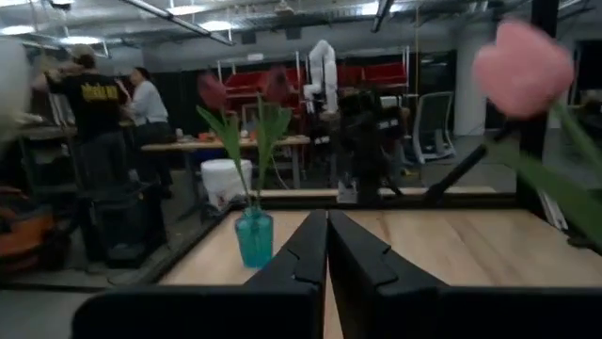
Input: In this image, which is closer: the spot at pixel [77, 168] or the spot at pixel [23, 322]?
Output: the spot at pixel [23, 322]
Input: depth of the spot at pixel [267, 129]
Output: approximately 1.6 feet
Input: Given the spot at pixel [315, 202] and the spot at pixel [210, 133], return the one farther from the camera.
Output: the spot at pixel [210, 133]
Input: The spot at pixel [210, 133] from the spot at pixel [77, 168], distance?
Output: approximately 4.5 feet
